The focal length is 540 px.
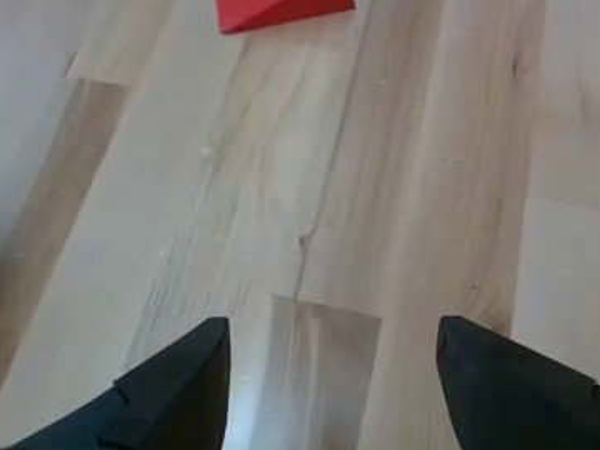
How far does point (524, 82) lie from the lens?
0.761 feet

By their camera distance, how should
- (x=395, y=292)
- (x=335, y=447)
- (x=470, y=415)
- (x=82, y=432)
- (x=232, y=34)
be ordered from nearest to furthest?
(x=82, y=432), (x=470, y=415), (x=335, y=447), (x=395, y=292), (x=232, y=34)

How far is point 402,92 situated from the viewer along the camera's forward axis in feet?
0.774

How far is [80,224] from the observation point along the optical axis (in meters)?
0.221

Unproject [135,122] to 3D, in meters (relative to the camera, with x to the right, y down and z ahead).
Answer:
(-0.074, -0.046, 0.242)

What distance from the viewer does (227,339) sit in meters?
0.098

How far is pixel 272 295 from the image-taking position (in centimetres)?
20.0

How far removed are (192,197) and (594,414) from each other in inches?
7.03

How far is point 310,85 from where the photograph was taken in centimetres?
24.2

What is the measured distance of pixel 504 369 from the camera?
8.0 cm

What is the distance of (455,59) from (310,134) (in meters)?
0.073

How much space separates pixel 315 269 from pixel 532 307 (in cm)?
7.7

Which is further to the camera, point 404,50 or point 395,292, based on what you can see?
point 404,50

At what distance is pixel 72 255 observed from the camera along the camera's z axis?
8.43 inches

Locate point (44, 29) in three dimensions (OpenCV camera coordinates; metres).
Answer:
(-0.131, -0.100, 0.275)

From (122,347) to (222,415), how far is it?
0.114 m

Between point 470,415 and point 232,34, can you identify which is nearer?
point 470,415

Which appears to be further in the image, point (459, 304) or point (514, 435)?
point (459, 304)

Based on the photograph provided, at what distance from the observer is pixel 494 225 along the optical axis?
0.204m

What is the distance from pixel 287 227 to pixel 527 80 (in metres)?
0.120

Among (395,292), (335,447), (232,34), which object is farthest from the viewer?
(232,34)

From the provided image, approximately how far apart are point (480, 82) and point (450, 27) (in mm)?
34

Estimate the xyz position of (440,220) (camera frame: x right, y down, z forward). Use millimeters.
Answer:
(53, -1, 207)
